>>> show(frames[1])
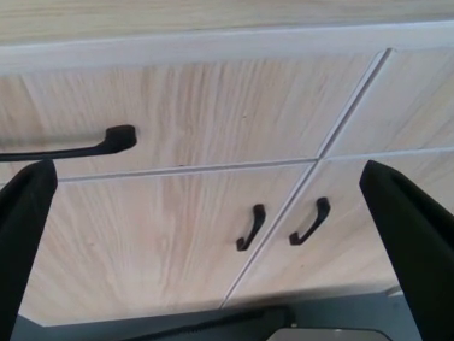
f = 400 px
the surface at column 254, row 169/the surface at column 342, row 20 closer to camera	the surface at column 342, row 20
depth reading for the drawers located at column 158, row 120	27.6 cm
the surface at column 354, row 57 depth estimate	25.5 cm
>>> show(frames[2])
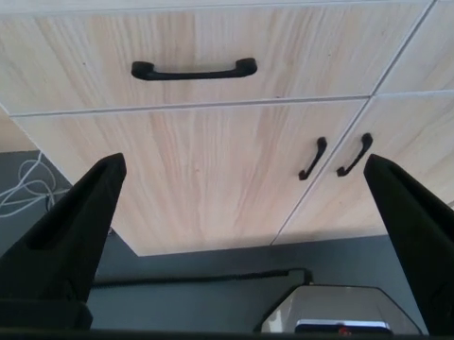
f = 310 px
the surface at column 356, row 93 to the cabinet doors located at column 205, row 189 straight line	31.0 cm
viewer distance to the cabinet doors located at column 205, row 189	59.1 cm
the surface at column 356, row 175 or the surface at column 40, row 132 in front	the surface at column 40, row 132
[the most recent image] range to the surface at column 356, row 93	39.6 cm
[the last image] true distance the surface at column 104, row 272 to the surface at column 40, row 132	70.0 cm
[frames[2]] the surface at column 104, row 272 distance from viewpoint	97.4 cm
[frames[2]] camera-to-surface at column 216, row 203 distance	65.8 cm
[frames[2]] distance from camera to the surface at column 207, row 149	47.3 cm
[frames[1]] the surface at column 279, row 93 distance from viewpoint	27.4 cm
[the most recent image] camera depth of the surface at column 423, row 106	43.5 cm
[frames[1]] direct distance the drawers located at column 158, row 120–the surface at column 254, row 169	11.7 cm
